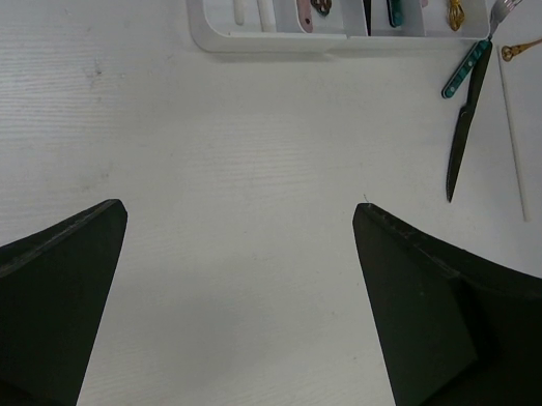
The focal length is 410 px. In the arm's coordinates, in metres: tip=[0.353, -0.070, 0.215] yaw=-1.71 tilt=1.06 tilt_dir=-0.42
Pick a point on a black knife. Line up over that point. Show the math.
Black knife: pixel (467, 111)
Where the gripper would land: (141, 209)
Offset right in the picture: about 0.377 m
Offset up in the picture: about 0.118 m
Picture right, in the arm's axes = (cos(yaw), sin(yaw)) = (cos(-1.71), sin(-1.71)) = (-0.139, -0.990)
Picture up, in the arm's axes = (-sin(yaw), cos(yaw)) = (0.990, -0.139)
Move = offset right * picture right + offset up * picture up = 0.377 * (-0.139, -0.990) + 0.118 * (0.990, -0.139) = (0.064, -0.390) m
Goal = tip + move = (0.353, -0.070) + (0.064, -0.390) = (0.417, -0.460) m
Length of the move = sqrt(0.064^2 + (-0.390)^2) = 0.395 m
Lined up before moving (within 0.02 m)? 0.395 >= 0.02, so no
